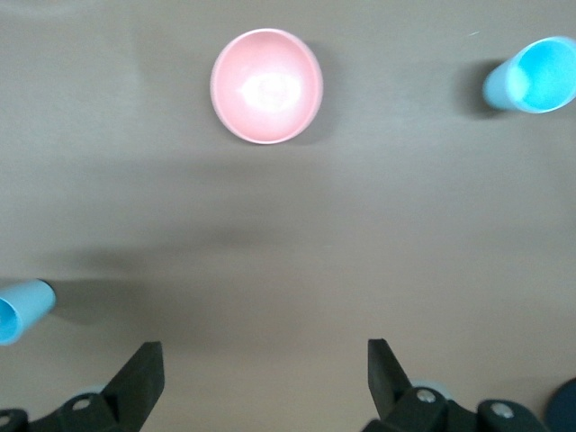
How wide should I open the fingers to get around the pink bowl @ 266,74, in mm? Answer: 138 mm
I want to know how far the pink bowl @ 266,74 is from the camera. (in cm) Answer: 46 cm
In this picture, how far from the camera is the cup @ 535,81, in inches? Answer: 17 in
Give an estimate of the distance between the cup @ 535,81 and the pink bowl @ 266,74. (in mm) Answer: 342 mm
